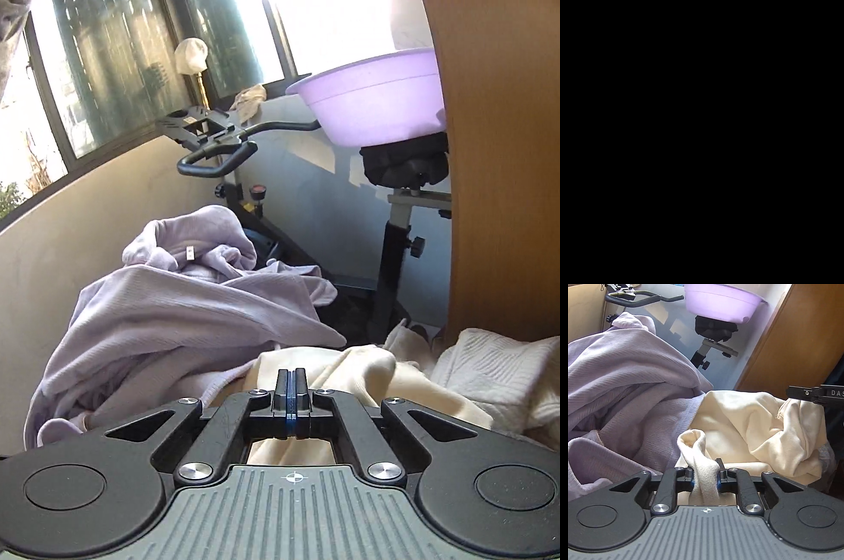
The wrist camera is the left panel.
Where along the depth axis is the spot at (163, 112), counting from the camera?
Around 131.3 cm
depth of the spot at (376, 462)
Around 5.5 cm
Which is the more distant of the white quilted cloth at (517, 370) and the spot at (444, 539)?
The white quilted cloth at (517, 370)
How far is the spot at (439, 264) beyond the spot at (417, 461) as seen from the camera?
Around 80.4 cm
